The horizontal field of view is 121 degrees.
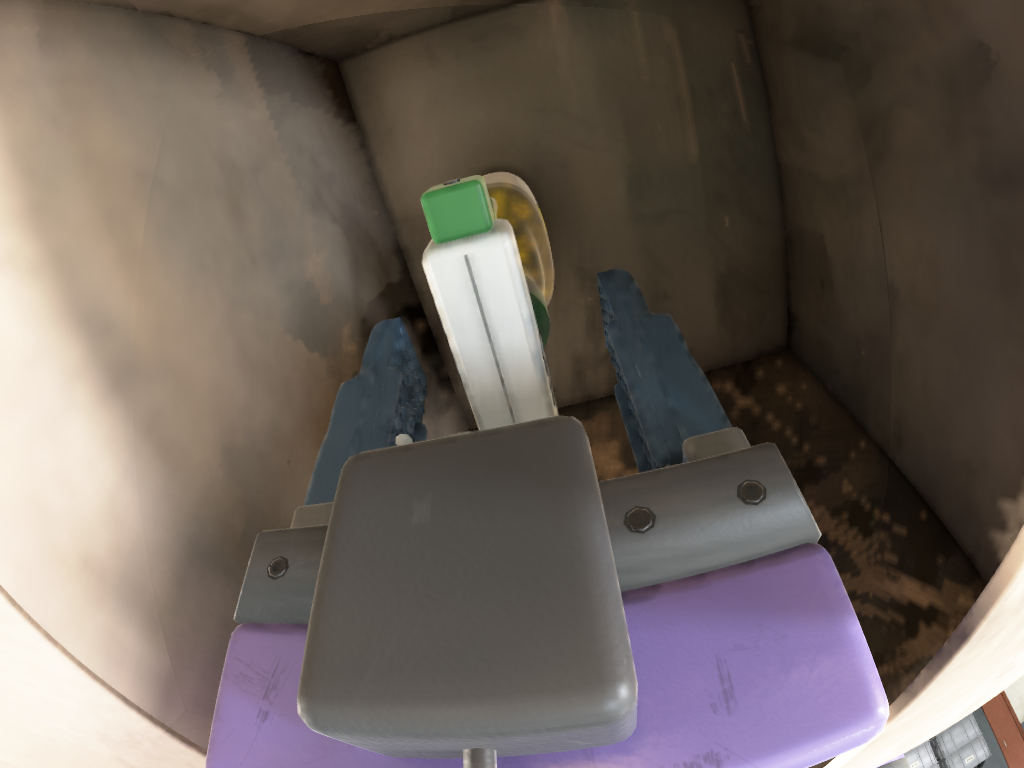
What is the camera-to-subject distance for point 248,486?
4.83 inches

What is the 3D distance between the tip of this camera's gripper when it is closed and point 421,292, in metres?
0.213

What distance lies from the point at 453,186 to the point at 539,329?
0.239ft

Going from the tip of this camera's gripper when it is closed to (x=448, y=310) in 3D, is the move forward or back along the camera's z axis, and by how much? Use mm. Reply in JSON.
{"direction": "back", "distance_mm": 33}

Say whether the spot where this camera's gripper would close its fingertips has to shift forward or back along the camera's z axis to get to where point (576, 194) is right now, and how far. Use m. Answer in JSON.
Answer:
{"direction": "forward", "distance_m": 0.161}

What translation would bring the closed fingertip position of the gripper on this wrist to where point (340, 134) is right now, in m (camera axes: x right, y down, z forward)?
(-0.102, -0.133, 0.096)

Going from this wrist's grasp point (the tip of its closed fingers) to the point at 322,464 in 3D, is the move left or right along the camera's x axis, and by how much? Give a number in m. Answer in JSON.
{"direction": "left", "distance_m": 0.042}

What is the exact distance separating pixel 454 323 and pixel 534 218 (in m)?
0.135

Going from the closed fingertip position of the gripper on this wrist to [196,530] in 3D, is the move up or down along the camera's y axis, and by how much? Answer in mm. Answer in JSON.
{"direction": "down", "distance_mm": 54}

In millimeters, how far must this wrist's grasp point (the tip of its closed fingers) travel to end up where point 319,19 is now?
182

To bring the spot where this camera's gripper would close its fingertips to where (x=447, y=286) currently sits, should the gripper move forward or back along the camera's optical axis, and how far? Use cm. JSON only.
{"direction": "back", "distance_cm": 3.7}

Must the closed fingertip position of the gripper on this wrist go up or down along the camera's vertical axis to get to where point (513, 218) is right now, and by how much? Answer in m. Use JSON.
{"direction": "up", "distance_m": 0.062}

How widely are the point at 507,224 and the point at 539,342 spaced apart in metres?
0.037

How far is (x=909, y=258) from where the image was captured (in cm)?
19.0

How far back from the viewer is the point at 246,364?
0.135 metres

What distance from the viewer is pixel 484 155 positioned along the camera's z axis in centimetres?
30.4

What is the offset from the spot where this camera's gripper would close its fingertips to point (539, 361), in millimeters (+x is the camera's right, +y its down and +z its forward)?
(9, 12, -23)

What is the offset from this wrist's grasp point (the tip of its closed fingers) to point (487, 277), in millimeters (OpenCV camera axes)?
(-4, -9, -38)

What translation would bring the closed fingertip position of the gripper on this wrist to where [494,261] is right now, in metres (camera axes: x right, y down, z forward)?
(-0.003, -0.012, -0.040)

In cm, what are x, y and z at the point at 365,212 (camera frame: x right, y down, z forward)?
(-9.0, -10.5, 27.5)
